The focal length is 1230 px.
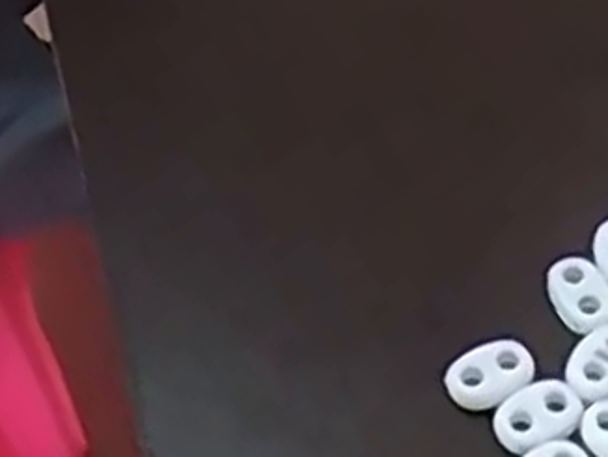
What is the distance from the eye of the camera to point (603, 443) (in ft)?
0.974

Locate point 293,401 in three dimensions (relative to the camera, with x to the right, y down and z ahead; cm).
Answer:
(-0.2, 4.5, 32.6)

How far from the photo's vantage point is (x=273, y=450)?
31.7 cm

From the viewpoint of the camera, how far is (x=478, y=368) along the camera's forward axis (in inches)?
12.23

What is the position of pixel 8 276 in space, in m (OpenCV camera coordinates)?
(-0.228, 0.037, 0.973)

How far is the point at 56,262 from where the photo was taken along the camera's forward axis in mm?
970

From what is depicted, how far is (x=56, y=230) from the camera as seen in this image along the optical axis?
3.096 ft

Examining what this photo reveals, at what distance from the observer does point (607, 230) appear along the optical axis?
0.332 m

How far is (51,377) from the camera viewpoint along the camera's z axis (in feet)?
3.502

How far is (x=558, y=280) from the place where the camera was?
325mm

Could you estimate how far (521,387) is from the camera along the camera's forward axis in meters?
0.307
